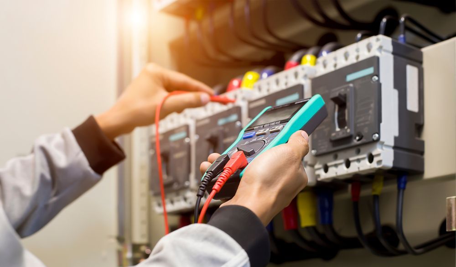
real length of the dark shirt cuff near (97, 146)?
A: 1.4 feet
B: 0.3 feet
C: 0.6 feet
B
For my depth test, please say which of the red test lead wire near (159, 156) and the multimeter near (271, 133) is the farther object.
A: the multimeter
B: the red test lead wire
B
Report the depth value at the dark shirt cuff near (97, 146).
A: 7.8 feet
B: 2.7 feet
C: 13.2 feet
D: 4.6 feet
D
